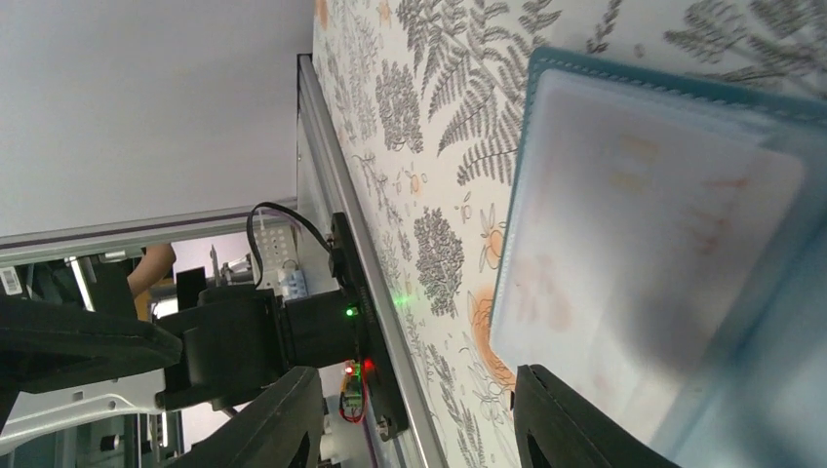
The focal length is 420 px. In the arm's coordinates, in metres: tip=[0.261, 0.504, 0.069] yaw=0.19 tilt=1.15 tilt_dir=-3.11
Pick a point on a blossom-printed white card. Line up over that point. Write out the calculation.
Blossom-printed white card: at (652, 194)
Where the gripper would land: (574, 343)
Offset right in the image ≈ 0.017 m
Offset up in the image ≈ 0.044 m
Image right, in the arm's axes = (cos(yaw), sin(yaw)) = (cos(0.19), sin(0.19)) = (0.982, 0.189)
Image up, in the arm's axes = (-sin(yaw), cos(yaw)) = (-0.189, 0.982)
Move = offset right × image right + offset up × image up = 0.017 × (0.982, 0.189) + 0.044 × (-0.189, 0.982) = (0.008, 0.046) m
Goal = tip + move = (0.261, 0.504) + (0.008, 0.046) = (0.269, 0.550) m
Distance to move = √(0.008² + 0.046²) = 0.047 m
Lined up already (within 0.02 m)? 0.047 ≥ 0.02, so no
